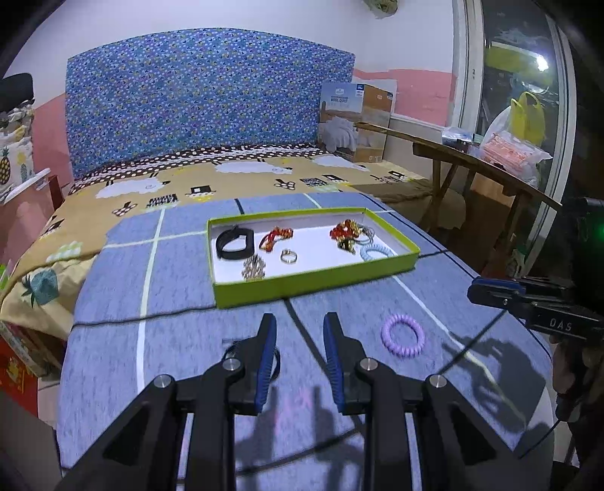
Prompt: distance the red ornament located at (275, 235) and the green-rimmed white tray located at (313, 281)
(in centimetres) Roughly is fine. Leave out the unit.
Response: 11

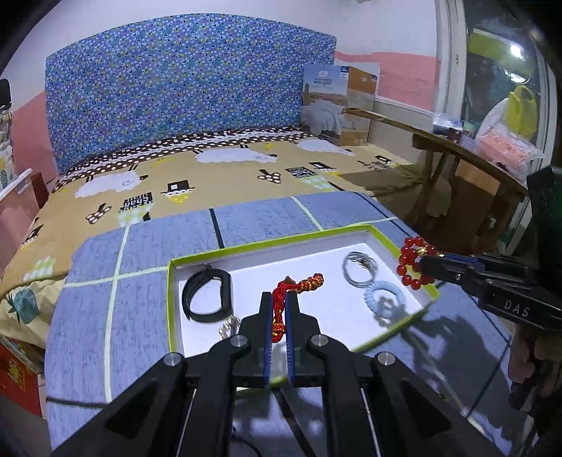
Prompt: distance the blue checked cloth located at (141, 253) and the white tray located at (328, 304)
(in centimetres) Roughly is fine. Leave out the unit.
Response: 26

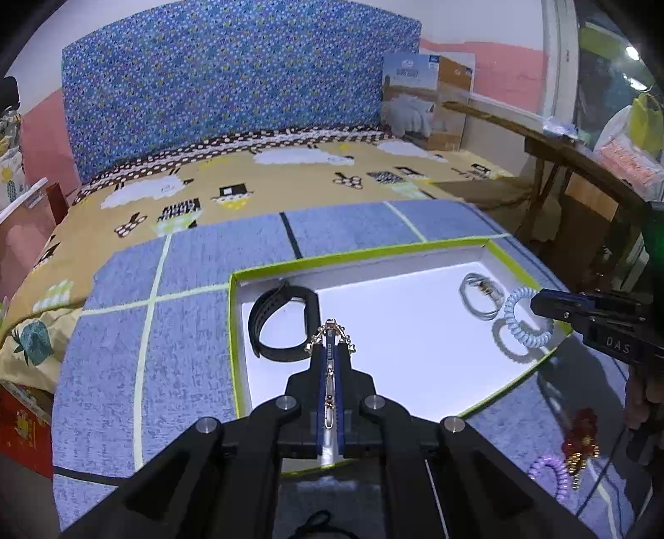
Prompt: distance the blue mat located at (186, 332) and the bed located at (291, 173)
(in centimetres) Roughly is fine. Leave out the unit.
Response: 61

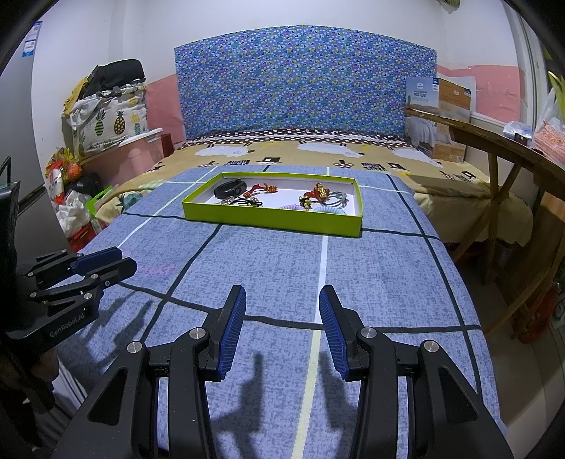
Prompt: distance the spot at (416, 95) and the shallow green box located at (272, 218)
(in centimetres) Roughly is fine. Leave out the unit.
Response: 144

